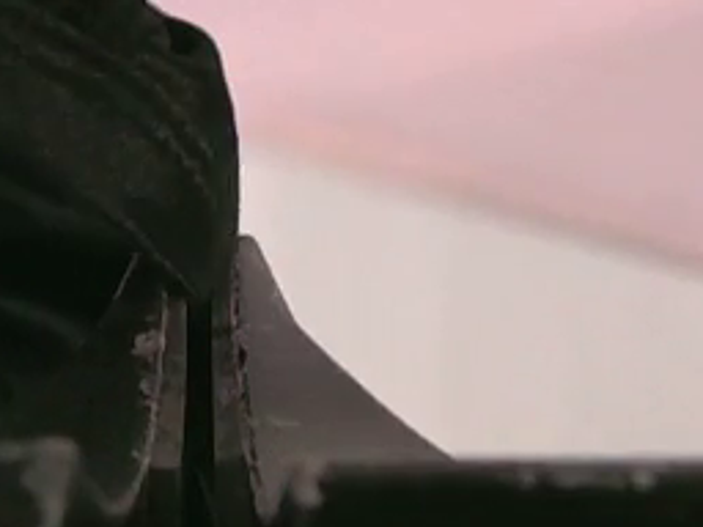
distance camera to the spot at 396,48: 27.3 in
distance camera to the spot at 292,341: 4.1 in
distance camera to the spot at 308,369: 3.8 in
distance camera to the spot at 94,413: 3.3 in
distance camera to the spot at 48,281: 5.1 in
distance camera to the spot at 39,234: 4.9 in
